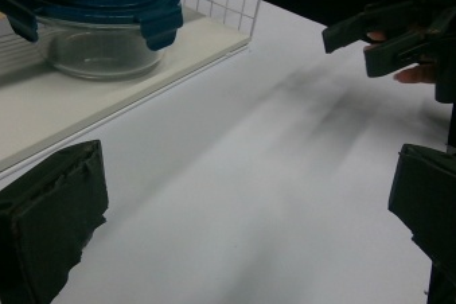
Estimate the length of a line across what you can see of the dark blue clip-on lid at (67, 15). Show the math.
Physical size ≈ 13.5 cm
Endpoints: (7, 15), (180, 15)
Apparent size = 180 − 7 = 173 px
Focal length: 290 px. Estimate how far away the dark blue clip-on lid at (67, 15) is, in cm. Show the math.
Distance = focal length × physical size ÷ apparent size = 290 × 13.5 ÷ 173 = 22.6 cm
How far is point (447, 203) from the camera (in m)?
0.068
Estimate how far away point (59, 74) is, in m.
0.268
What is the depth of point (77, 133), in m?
0.234
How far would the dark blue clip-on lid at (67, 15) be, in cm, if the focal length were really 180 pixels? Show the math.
Distance = focal length × physical size ÷ apparent size = 180 × 13.5 ÷ 173 = 14.0 cm
